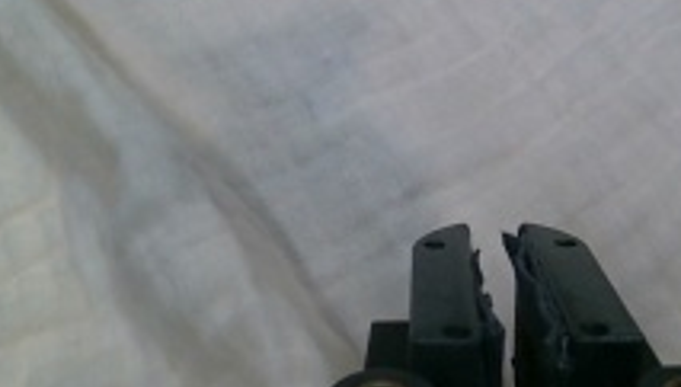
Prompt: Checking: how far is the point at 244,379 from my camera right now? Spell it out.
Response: Twelve centimetres

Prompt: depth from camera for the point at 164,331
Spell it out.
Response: Thirteen centimetres

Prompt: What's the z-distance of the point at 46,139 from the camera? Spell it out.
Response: Fifteen centimetres

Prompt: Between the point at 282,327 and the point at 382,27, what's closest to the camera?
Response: The point at 282,327

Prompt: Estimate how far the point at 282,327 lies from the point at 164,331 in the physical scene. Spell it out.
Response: Two centimetres

